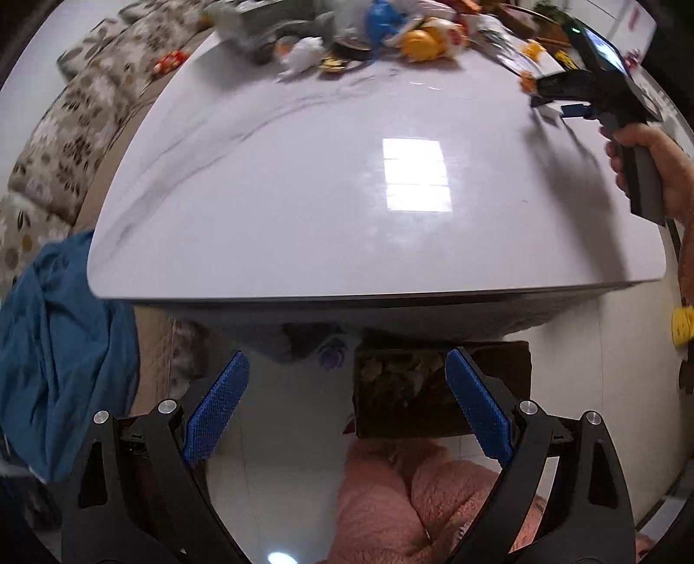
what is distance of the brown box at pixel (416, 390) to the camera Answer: 72.0 cm
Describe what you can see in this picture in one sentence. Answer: A glossy white table with assorted items along its far side stands next to a patterned sofa, while a hand holds a dark device on the right and my gripper's jaws are in the foreground.
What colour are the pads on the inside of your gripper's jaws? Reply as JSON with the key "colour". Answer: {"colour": "blue"}
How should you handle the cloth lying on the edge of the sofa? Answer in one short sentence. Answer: Pinch a fold of the fabric between my jaws and lift it slowly so it doesn't snag.
